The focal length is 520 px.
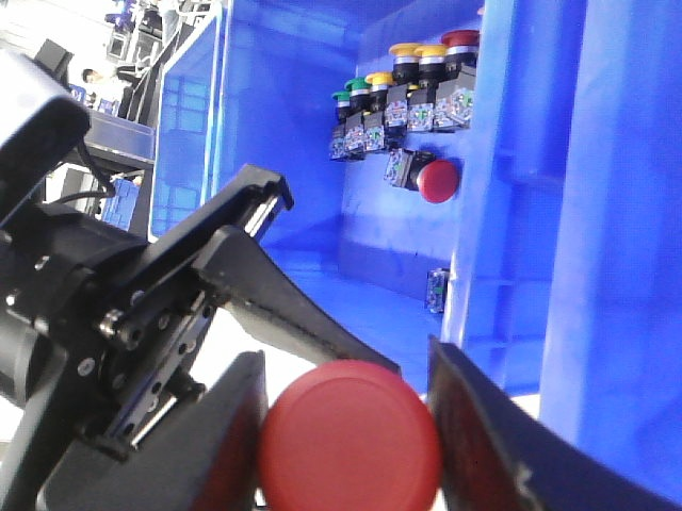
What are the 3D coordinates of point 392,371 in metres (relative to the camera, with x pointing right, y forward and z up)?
(0.020, 0.189, -0.046)

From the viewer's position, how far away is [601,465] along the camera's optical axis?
0.070 meters

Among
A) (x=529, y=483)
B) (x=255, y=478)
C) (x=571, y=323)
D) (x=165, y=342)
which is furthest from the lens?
(x=165, y=342)

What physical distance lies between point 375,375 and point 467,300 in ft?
0.368

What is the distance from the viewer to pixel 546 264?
0.767 ft

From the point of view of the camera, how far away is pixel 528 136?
21.1 cm

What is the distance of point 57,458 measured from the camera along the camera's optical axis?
174 millimetres

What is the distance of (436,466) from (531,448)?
0.100 ft

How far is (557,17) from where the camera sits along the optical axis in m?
0.210

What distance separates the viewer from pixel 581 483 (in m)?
0.065

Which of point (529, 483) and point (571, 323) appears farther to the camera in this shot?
point (571, 323)

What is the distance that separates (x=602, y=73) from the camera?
0.537ft

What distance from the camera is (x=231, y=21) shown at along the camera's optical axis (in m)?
0.563

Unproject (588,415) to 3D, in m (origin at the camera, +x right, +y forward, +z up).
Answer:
(0.077, 0.162, -0.053)

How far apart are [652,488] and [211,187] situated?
1.607 feet

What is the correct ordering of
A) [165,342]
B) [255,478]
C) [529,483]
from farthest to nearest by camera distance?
[165,342] > [255,478] > [529,483]

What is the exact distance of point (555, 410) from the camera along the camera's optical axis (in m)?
0.167

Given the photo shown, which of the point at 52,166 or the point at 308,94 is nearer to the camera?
the point at 52,166

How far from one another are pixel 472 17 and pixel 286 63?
0.222 meters

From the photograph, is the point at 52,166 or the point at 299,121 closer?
the point at 52,166

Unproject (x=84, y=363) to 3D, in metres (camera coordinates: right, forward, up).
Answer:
(-0.085, 0.177, -0.040)

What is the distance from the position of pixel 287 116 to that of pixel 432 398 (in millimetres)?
528

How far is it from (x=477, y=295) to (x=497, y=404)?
0.131 m
